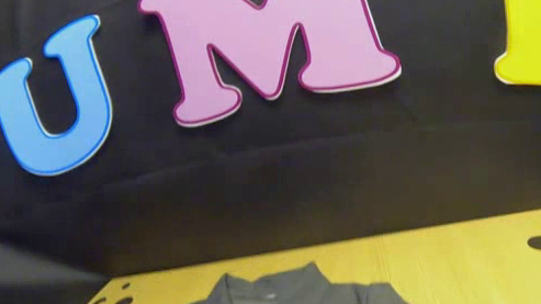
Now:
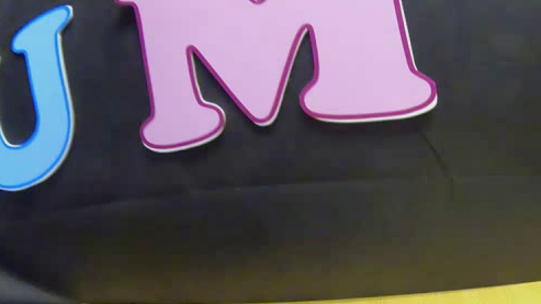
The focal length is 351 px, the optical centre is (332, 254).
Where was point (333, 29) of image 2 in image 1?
[317, 24]
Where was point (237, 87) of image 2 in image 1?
[250, 72]
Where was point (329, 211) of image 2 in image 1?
[329, 163]
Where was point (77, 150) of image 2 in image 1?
[115, 133]
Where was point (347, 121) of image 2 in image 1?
[335, 91]
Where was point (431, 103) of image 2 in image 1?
[397, 72]
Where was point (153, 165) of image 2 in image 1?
[183, 138]
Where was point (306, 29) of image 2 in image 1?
[298, 25]
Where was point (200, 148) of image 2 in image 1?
[223, 121]
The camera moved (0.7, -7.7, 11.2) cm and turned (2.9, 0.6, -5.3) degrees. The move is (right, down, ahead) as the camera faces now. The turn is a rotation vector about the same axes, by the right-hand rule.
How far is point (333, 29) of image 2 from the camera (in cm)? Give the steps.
Match in image 1: (317, 24)
Lens distortion: too large to triangulate
Depth ≈ 30.3 cm
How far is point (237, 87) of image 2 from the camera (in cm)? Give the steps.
Match in image 1: (250, 72)
Lens distortion: too large to triangulate
Depth ≈ 35.0 cm
